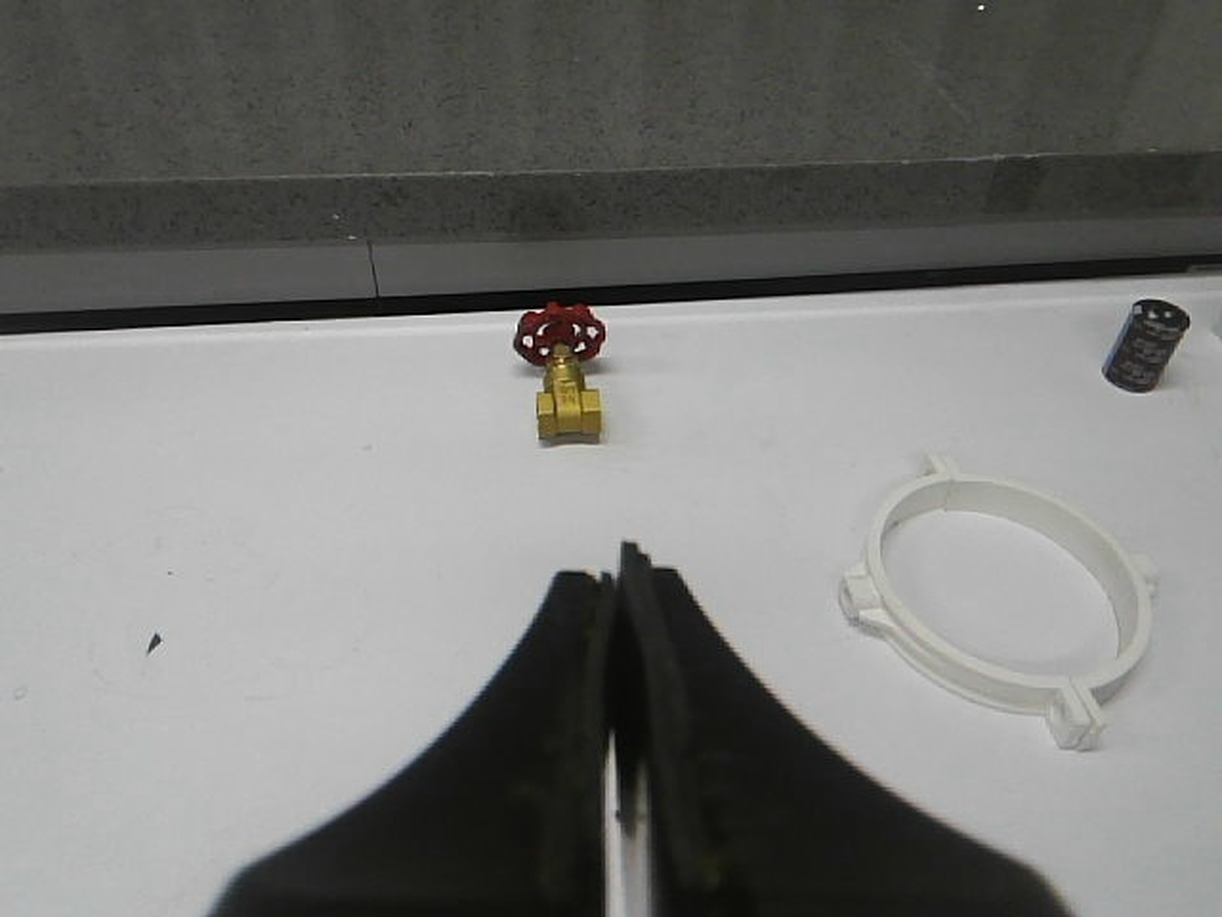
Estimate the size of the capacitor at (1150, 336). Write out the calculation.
Real span: about 5.4 cm
Opposite edges: (1124, 389), (1168, 302)
Span in pixels = sqrt((1168 - 1124)^2 + (389 - 302)^2) = 97 px
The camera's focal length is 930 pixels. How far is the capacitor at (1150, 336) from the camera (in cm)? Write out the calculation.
Depth = focal length * real span / span in pixels = 930 * 5.4 / 97 = 51.8 cm
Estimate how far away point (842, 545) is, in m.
0.452
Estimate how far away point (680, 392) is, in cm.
53.2
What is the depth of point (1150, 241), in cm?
63.0
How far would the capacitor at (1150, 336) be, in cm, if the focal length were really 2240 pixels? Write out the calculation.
Depth = focal length * real span / span in pixels = 2240 * 5.4 / 97 = 124.7 cm
